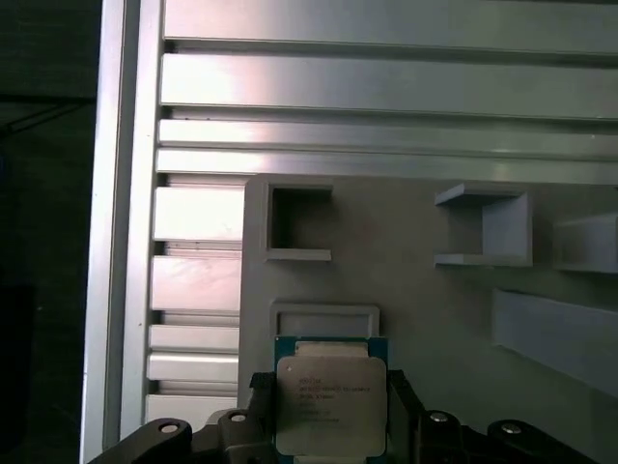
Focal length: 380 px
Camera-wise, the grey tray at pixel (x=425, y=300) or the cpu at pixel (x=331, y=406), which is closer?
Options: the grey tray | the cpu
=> the cpu
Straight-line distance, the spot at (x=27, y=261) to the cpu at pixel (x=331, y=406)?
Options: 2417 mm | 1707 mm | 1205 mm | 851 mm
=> 1205 mm
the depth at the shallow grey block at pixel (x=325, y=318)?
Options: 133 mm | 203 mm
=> 203 mm
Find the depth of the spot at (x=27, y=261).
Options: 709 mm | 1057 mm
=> 1057 mm
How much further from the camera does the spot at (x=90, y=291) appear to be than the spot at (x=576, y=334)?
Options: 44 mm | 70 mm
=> 70 mm
